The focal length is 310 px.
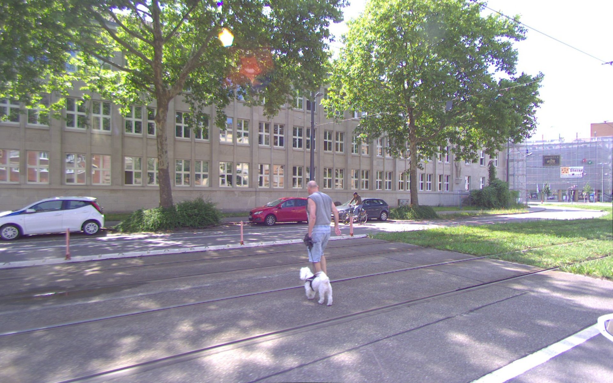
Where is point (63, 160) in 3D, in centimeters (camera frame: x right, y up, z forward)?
(-1589, 208, 2036)

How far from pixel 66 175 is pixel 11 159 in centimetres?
673

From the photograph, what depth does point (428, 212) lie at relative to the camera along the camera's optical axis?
22527mm

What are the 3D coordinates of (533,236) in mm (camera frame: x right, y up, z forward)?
(7272, -1330, 10161)

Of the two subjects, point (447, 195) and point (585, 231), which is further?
point (447, 195)

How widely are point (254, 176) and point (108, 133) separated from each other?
10.7 m

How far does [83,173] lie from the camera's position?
2562 centimetres

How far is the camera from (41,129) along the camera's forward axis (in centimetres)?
1971

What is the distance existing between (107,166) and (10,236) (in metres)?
11.6

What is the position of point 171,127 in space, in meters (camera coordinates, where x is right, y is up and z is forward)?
(-10.17, 4.75, 23.31)

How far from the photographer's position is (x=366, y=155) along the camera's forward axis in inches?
1303

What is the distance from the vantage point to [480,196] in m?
33.9

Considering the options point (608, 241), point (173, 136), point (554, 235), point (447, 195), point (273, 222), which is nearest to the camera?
point (608, 241)

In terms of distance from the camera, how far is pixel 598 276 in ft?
18.3

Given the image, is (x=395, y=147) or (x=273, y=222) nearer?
(x=273, y=222)

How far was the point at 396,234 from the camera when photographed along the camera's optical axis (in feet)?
35.4

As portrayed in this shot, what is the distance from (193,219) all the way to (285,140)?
15.2 m

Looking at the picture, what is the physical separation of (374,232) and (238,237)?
4805 millimetres

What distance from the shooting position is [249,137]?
26513mm

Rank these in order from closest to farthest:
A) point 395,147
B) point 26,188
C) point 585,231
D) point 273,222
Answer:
point 585,231, point 273,222, point 26,188, point 395,147

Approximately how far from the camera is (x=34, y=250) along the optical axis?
8.17 m

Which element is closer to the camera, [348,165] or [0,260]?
[0,260]

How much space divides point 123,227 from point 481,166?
143 feet
